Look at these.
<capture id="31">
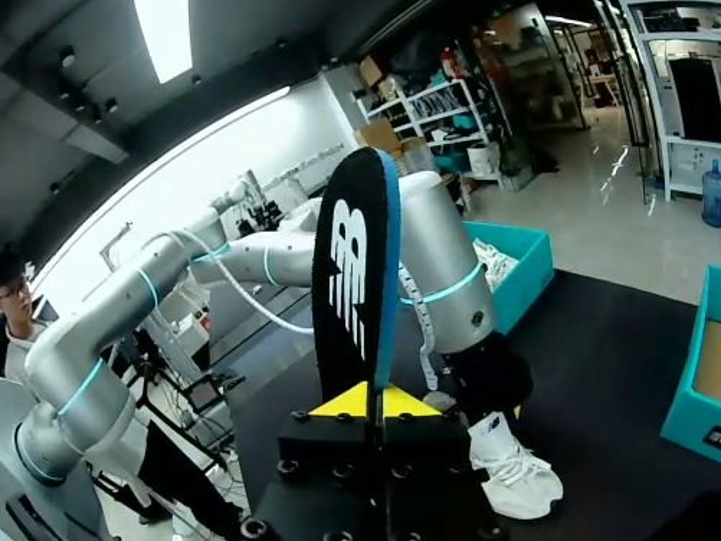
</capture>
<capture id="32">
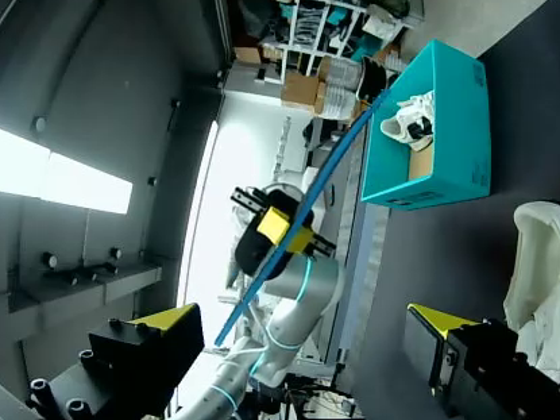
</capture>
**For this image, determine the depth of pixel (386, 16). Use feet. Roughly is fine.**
8 feet

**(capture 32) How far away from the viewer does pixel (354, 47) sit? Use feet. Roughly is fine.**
11 feet

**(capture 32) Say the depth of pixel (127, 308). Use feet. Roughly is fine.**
14 feet

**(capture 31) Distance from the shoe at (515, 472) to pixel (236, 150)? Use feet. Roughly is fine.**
16 feet

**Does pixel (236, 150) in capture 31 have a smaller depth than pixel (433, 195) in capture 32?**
No

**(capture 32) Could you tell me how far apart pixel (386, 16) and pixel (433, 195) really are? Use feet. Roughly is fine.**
10 feet

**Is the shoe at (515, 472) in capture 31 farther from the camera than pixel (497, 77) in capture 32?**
No

